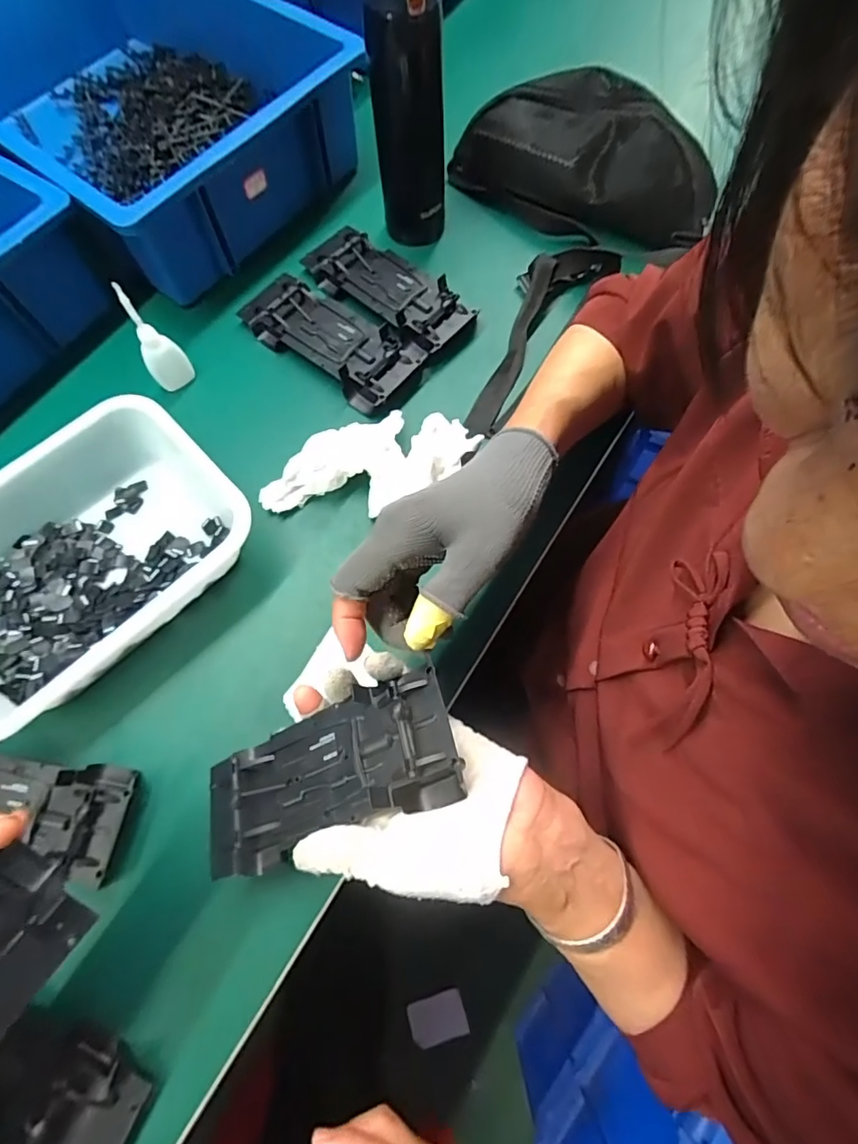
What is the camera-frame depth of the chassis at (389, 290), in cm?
53.1
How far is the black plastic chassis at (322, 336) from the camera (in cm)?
51.3
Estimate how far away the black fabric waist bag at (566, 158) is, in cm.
54.4
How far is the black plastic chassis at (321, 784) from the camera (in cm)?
31.2
